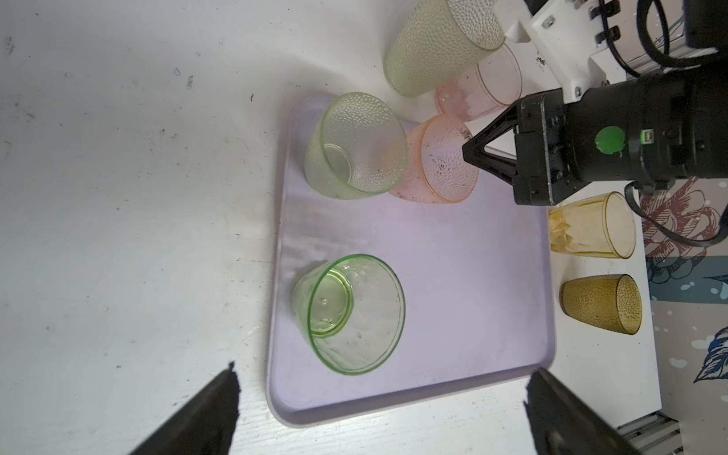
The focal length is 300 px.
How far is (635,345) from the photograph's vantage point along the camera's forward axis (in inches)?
20.96

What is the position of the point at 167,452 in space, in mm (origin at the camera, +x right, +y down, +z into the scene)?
(-42, 45, 70)

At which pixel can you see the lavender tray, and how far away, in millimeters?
(418, 252), 328 millimeters

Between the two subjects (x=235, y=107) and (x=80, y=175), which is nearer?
(x=80, y=175)

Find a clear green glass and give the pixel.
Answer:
(349, 312)

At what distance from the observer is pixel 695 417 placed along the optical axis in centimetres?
55.7

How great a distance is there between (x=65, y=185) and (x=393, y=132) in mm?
226

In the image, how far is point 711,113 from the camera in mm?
129

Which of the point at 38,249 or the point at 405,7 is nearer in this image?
the point at 38,249

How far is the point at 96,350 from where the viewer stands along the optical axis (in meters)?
0.210

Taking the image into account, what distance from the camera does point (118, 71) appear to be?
22.6 cm

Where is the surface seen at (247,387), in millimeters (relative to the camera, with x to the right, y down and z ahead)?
(-89, 115, 246)

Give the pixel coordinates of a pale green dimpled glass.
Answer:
(356, 146)

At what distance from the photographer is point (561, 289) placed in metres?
0.445

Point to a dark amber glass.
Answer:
(601, 303)

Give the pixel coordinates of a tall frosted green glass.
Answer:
(442, 30)

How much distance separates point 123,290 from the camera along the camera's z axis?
218 mm

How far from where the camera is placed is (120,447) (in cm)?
21.2

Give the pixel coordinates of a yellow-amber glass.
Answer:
(595, 231)

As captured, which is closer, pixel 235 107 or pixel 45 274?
pixel 45 274

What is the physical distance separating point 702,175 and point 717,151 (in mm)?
16

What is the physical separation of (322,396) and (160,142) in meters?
0.231

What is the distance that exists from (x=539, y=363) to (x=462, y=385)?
0.143 meters
